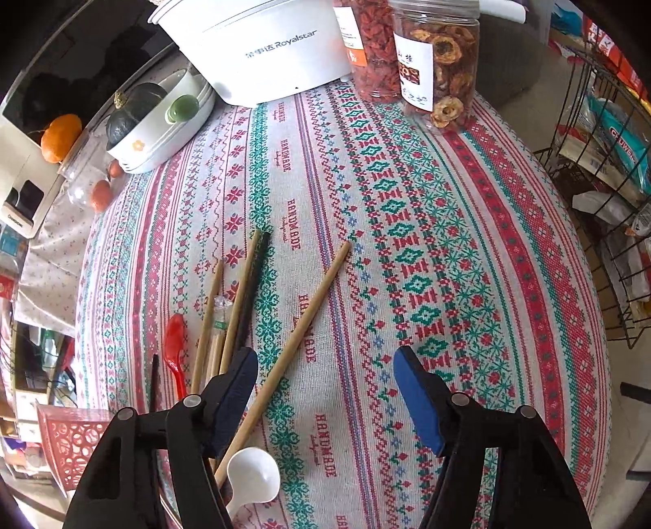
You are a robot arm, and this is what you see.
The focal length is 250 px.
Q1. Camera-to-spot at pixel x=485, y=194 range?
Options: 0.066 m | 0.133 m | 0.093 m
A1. 0.133 m

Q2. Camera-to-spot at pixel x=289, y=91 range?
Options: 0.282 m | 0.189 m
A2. 0.189 m

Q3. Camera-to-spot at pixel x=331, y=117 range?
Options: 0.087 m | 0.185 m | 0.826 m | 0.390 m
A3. 0.185 m

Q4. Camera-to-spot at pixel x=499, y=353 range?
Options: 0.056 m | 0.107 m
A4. 0.107 m

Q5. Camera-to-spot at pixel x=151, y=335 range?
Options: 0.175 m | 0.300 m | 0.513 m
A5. 0.175 m

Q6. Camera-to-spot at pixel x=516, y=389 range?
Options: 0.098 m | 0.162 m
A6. 0.098 m

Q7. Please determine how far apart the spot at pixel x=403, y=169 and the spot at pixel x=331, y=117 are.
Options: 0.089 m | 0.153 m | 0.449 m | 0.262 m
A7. 0.089 m

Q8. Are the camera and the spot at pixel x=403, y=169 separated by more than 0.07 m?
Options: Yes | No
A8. Yes

